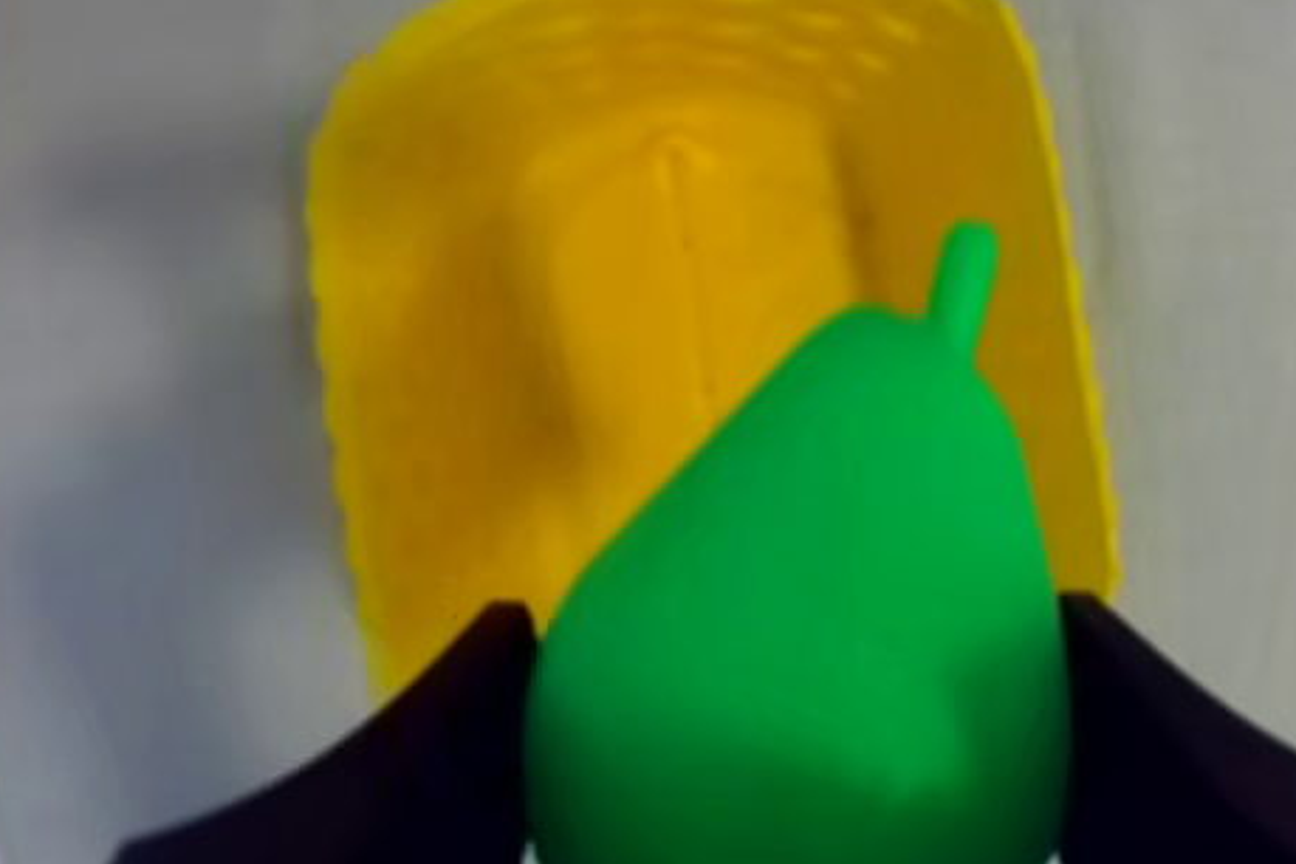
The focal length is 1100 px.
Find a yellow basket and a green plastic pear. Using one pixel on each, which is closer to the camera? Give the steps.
Yellow basket: pixel (659, 151), depth ≈ 35.9 cm
Green plastic pear: pixel (797, 724), depth ≈ 10.5 cm
Compare the depths: 10.5 < 35.9
Closer to the camera: green plastic pear
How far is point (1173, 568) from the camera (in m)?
0.381
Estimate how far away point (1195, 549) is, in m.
0.381
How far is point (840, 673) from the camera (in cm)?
10.6
